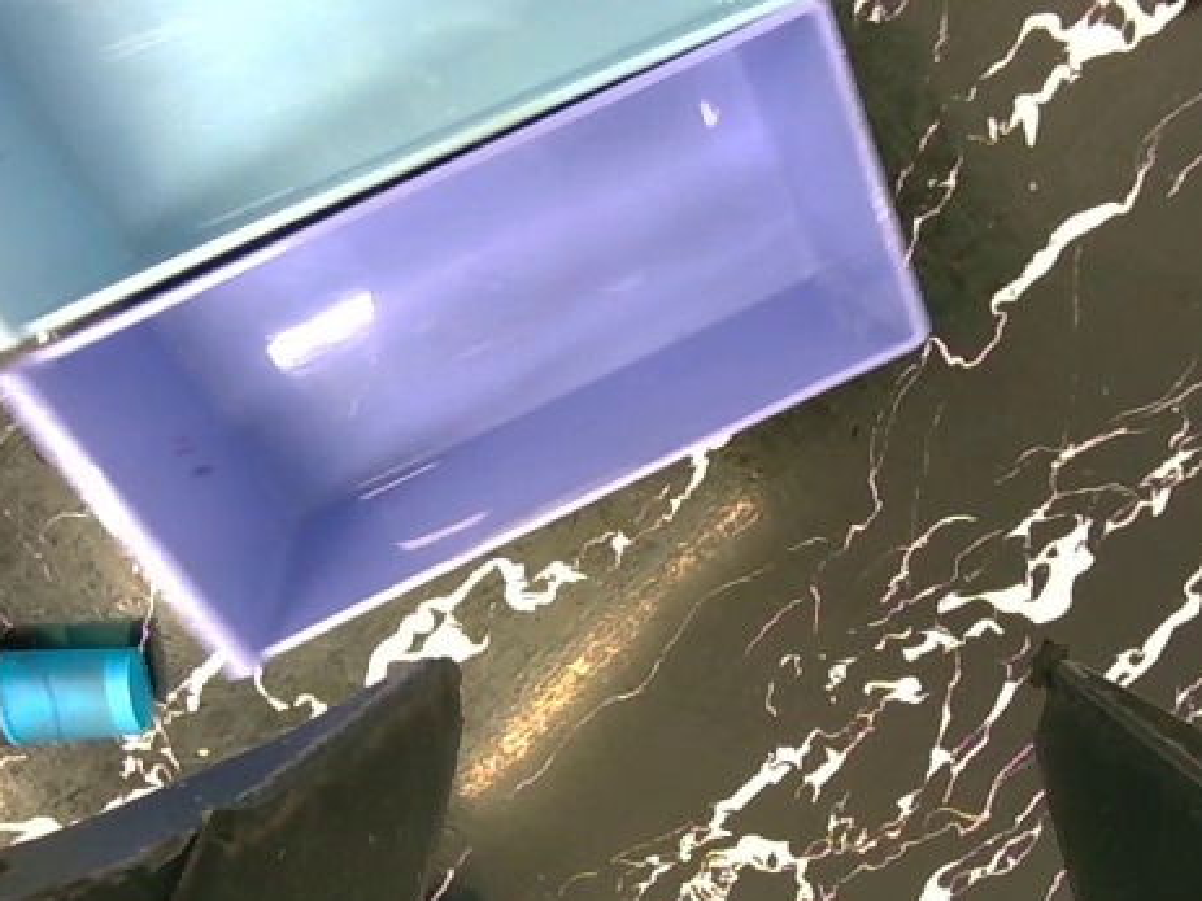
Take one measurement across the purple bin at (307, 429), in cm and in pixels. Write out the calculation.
Physical size ≈ 17.2 cm
Edge pixels: (109, 526), (878, 172)
Apparent size = √((878 - 109)² + (526 - 172)²) = 847 px
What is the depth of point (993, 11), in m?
0.271
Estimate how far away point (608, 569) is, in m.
0.308
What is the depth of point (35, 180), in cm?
21.4
